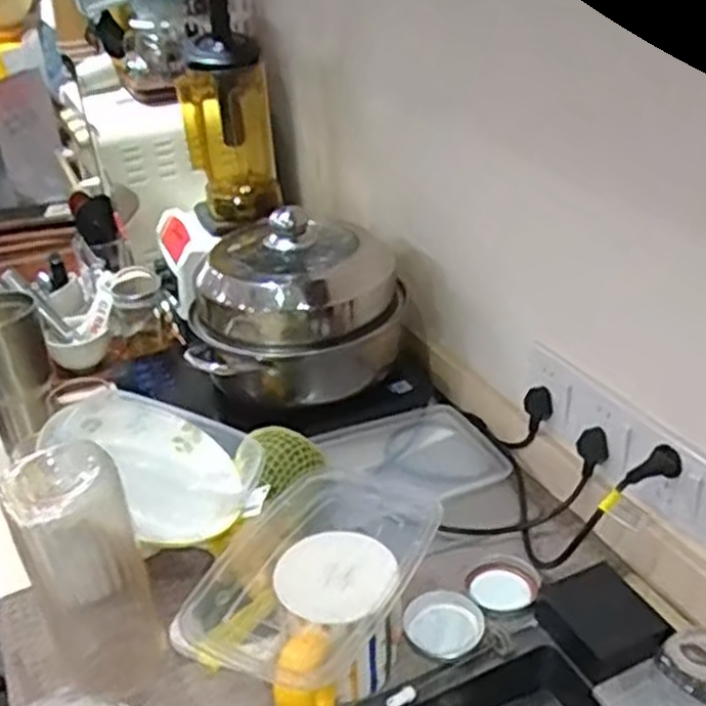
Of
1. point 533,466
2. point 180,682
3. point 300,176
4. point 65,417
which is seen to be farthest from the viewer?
point 300,176

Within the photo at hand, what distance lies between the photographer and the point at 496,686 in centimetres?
72.0

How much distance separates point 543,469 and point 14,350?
1.899 ft

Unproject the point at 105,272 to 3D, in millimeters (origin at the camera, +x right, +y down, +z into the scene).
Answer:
(-343, -111, 1123)

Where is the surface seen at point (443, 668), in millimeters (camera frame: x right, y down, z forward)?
(74, 258, 668)

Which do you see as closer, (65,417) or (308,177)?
(65,417)

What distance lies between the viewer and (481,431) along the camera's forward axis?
947 millimetres

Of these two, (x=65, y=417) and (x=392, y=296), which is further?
(x=392, y=296)

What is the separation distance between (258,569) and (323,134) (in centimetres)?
72.1

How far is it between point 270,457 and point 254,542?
4.06 inches

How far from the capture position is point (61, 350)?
105.4 centimetres

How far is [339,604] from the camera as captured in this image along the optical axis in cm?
61.9

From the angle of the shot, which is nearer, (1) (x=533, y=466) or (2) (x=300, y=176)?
(1) (x=533, y=466)

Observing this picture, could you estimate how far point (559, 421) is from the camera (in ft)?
2.676

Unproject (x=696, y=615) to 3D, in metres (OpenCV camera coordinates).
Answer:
(0.287, 0.220, 0.691)

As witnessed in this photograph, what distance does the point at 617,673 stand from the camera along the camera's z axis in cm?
65.2

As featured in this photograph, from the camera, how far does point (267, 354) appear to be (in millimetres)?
910

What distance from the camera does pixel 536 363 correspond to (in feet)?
2.750

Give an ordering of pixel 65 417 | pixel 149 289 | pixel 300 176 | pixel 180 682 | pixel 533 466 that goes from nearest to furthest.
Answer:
pixel 180 682
pixel 65 417
pixel 533 466
pixel 149 289
pixel 300 176

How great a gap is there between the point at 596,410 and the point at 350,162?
57.7cm

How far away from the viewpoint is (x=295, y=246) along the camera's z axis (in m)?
0.927

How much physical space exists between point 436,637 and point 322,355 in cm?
34.5

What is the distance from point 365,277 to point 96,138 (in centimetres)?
49.9
